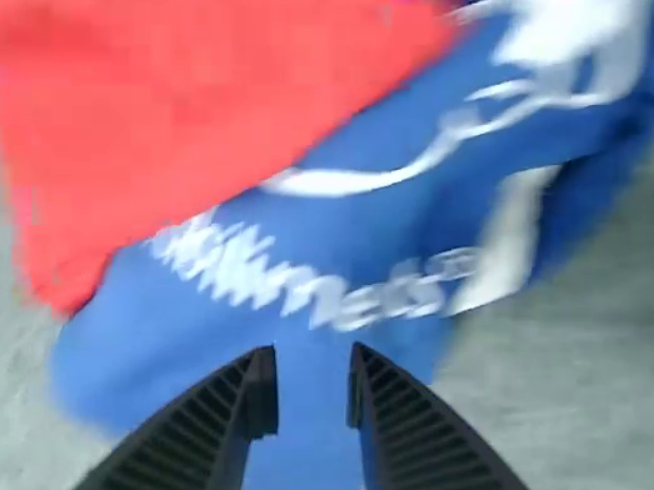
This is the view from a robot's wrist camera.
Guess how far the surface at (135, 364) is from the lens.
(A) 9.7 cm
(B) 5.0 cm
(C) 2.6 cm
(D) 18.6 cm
(D)

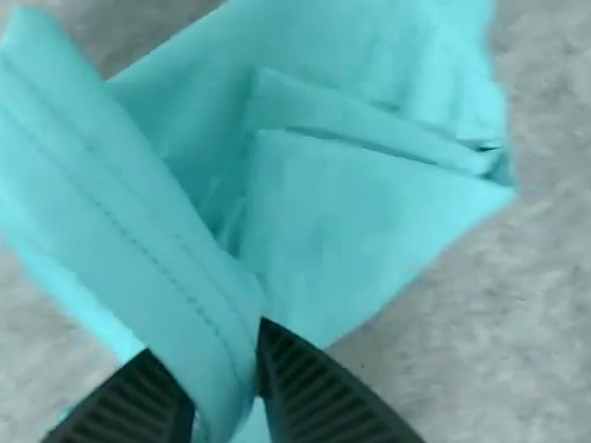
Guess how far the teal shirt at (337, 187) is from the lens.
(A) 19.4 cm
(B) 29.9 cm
(A)

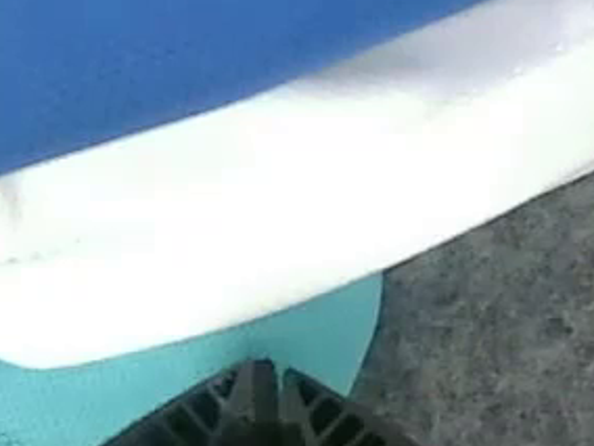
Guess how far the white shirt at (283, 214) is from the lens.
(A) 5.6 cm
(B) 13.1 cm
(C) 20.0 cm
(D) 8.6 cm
(B)

